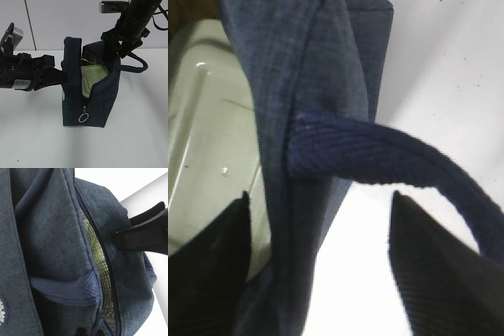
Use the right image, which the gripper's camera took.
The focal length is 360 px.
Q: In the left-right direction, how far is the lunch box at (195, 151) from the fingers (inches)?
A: left by 2.5
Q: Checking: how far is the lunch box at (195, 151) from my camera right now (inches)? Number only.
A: 7.5
